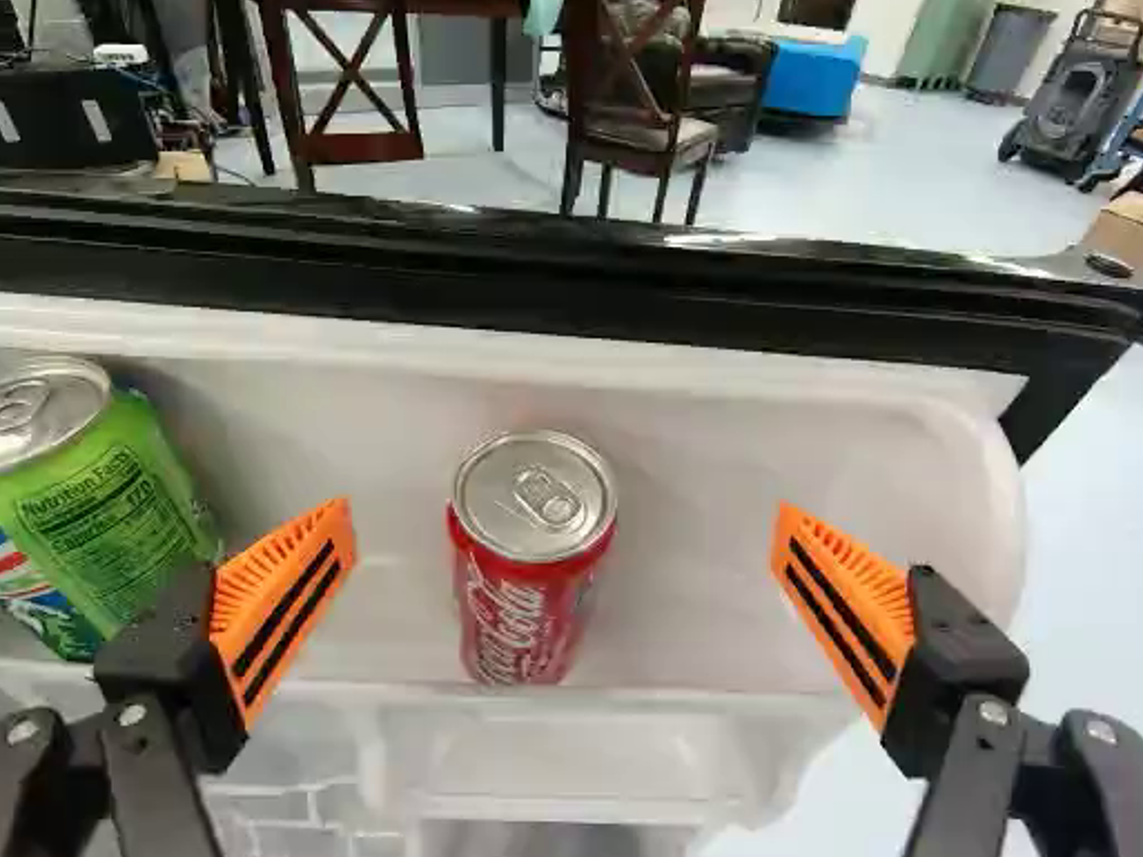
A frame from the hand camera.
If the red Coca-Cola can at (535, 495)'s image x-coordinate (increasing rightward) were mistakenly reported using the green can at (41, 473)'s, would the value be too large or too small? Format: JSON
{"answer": "too small"}
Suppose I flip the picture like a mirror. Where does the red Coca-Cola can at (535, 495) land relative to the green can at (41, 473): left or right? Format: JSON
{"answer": "left"}
